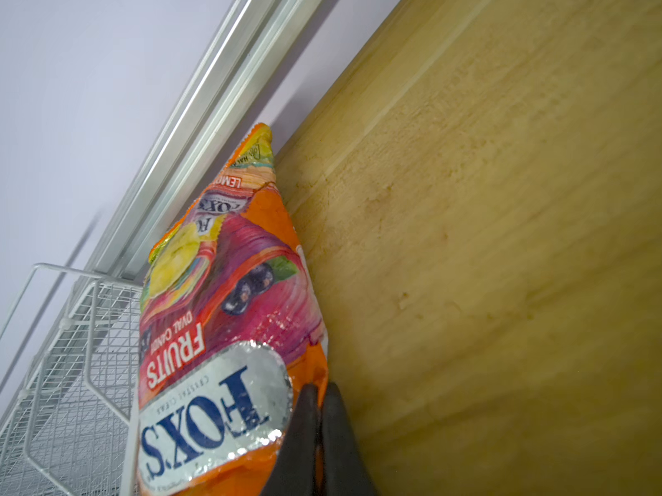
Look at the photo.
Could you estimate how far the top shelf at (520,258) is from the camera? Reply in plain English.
From the lens, the top shelf at (520,258) is about 78 mm away.
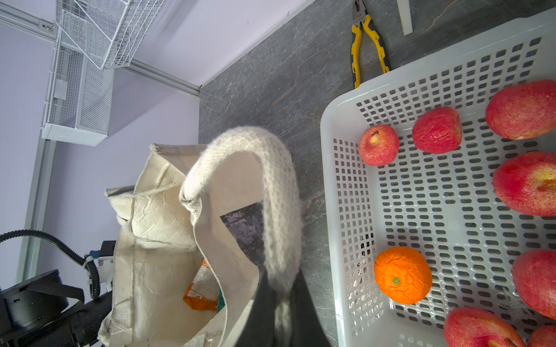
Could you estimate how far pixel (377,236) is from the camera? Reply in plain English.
From the lens, pixel (377,236) is about 312 mm away.
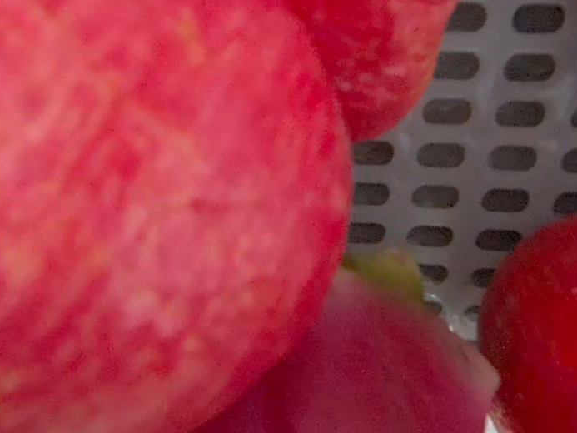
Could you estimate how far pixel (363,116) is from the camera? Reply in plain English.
From the lens, pixel (363,116) is about 77 mm away.
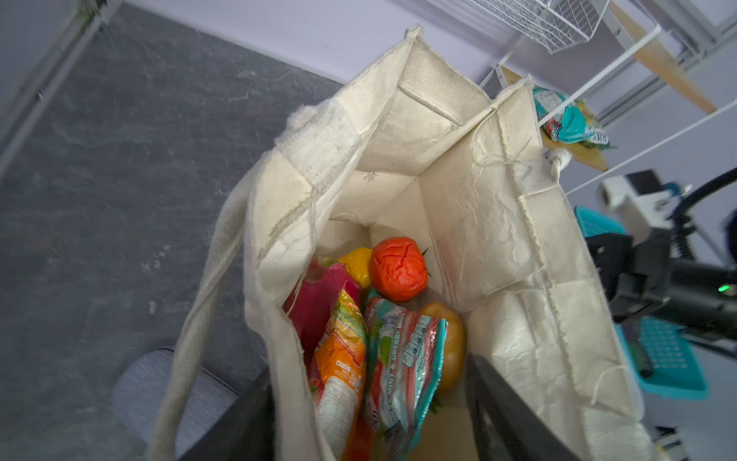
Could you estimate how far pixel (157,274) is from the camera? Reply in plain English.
From the lens, pixel (157,274) is about 310 mm away.
